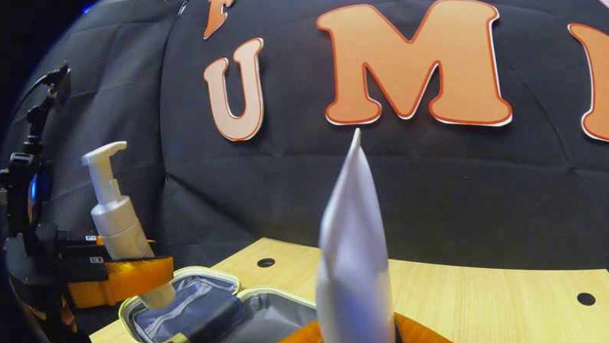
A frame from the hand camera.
### Could you estimate how far the suitcase at 201,308 is from the camera (inches)?
Around 15.1 inches.

